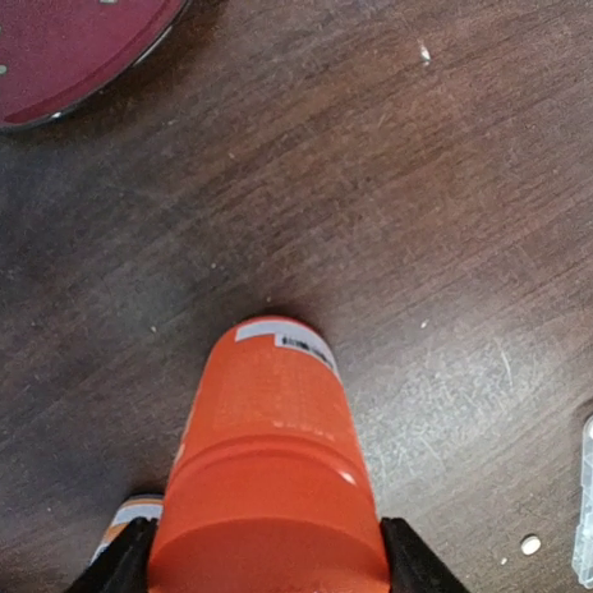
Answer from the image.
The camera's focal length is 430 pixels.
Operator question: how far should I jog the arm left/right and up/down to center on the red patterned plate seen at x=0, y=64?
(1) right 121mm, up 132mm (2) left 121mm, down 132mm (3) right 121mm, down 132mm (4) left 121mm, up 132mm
(4)
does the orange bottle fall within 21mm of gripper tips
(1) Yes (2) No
(2)
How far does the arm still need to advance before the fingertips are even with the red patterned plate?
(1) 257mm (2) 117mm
(2)
